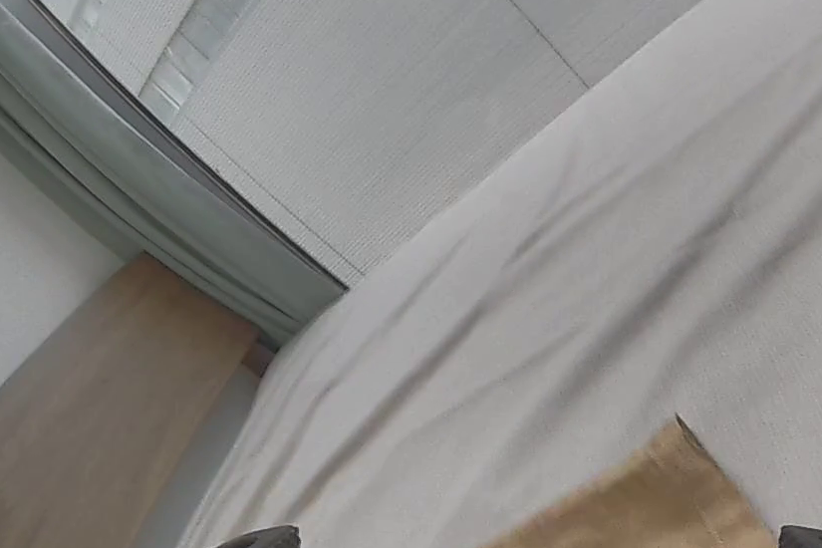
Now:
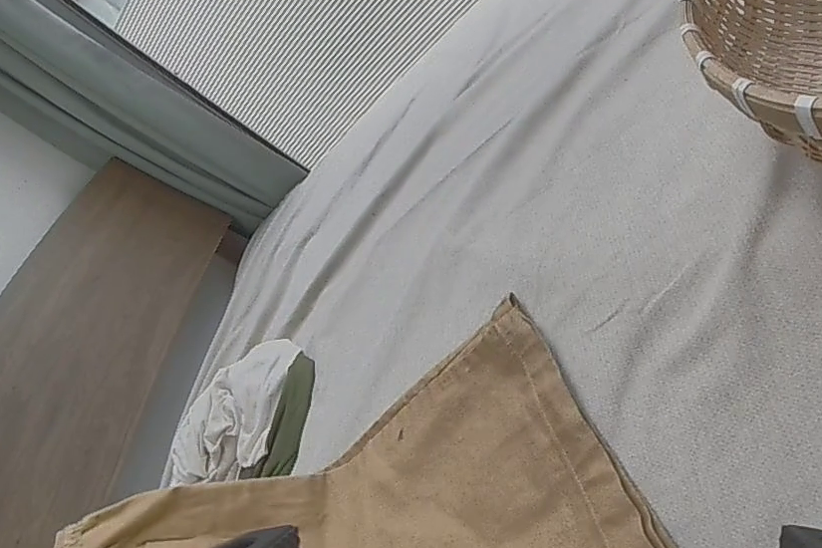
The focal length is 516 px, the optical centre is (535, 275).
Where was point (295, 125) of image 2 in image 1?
[337, 239]
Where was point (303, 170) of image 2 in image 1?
[340, 288]
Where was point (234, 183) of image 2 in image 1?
[265, 295]
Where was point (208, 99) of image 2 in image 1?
[249, 203]
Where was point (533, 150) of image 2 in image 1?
[615, 389]
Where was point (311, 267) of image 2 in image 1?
[328, 432]
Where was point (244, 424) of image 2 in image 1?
out of view
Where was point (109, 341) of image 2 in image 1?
[109, 453]
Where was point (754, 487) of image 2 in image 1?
out of view
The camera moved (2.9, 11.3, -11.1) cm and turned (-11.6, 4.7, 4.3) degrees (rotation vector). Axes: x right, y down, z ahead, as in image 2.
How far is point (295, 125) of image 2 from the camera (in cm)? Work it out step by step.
In image 1: (337, 239)
Lens distortion: too large to triangulate
Estimated depth ≈ 130.6 cm
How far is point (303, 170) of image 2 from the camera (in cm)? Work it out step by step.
In image 1: (340, 288)
Lens distortion: too large to triangulate
Estimated depth ≈ 134.1 cm
